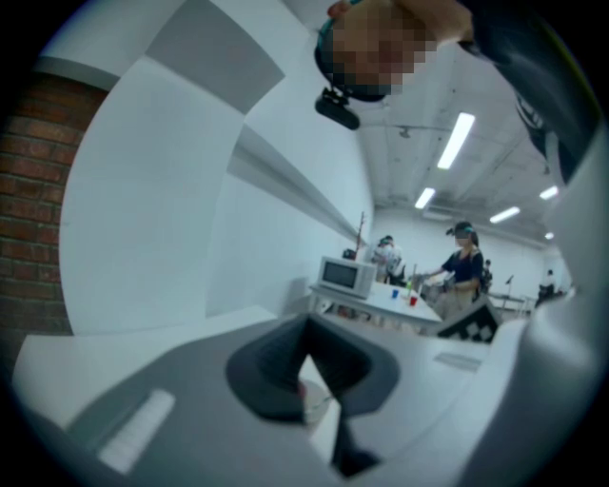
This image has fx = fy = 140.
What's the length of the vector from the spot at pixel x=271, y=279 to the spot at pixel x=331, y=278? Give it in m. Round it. 0.45 metres
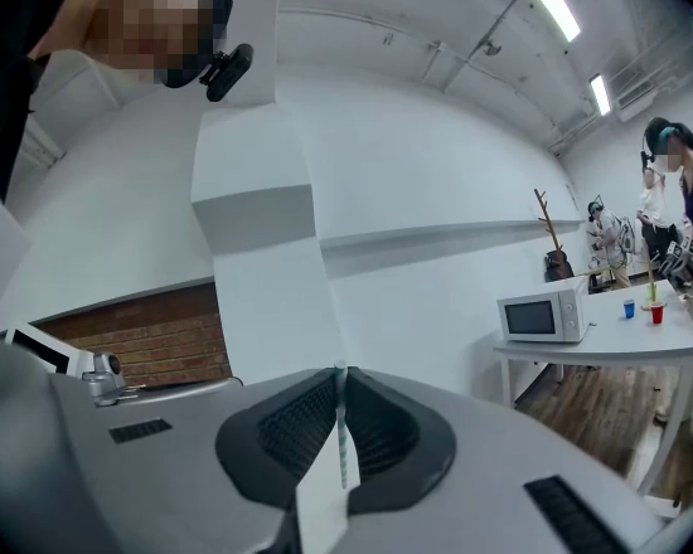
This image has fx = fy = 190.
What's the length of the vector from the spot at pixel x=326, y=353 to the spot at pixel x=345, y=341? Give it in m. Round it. 0.20 metres
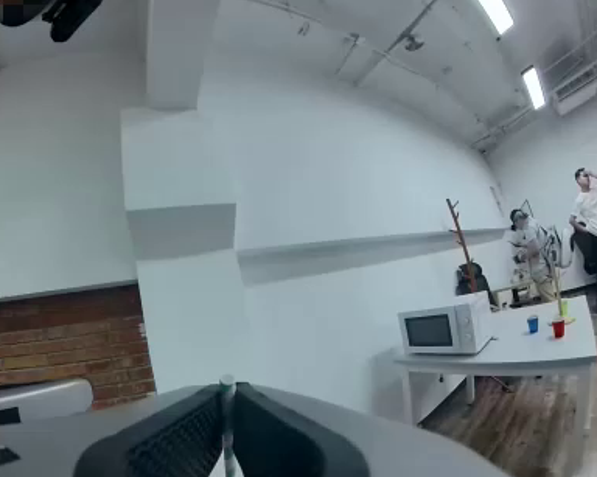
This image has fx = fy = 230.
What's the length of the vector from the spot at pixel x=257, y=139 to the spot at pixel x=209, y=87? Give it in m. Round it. 0.47 metres
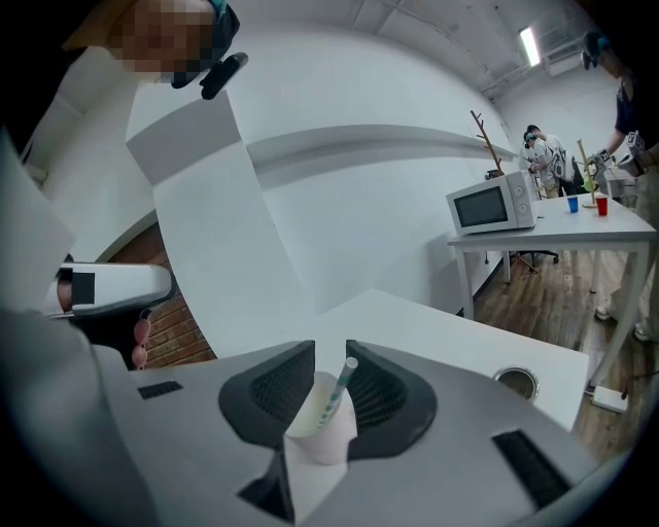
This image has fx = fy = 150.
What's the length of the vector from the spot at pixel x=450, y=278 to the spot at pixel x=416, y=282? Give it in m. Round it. 0.37 metres
